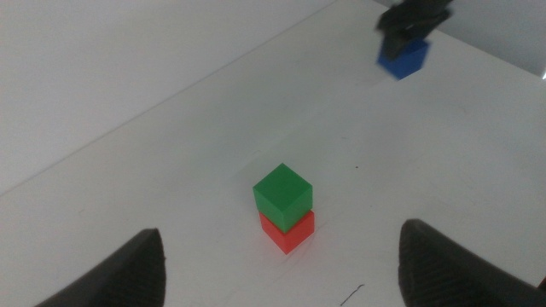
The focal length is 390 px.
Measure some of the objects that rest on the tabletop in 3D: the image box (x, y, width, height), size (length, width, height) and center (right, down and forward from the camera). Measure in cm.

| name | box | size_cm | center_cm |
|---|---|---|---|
| red cube | [259, 211, 55, 43] | [6.7, 3.3, 4.7] | [1.9, 10.6, 50.6] |

